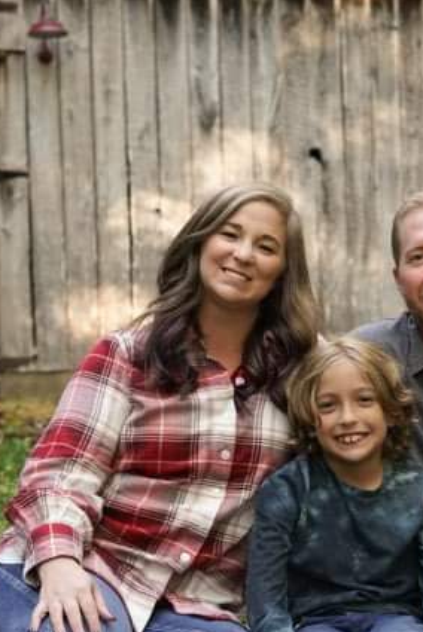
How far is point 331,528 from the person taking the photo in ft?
12.0

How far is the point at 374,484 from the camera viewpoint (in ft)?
12.3

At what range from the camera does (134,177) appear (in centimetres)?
988

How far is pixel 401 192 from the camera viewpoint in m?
10.3

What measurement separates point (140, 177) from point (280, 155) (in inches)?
42.0

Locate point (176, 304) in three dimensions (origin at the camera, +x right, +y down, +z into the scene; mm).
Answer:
(-97, -33, 3811)

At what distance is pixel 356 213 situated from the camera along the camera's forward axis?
1024 centimetres

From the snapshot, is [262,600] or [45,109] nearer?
[262,600]

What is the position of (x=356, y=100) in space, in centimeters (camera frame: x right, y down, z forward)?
(109, -163, 1026)

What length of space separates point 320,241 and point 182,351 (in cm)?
653

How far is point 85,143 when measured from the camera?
9802 millimetres

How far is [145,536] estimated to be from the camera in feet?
12.0

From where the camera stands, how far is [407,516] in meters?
3.66

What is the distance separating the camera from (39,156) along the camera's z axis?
974 cm

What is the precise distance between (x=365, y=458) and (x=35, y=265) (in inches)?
247

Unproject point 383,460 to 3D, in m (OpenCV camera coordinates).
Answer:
(0.49, 0.41, 3.81)

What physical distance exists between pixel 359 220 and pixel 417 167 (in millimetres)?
619

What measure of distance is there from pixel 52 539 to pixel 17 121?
21.6 ft

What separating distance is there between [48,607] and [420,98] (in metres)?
7.59

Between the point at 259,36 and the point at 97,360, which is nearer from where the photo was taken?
the point at 97,360
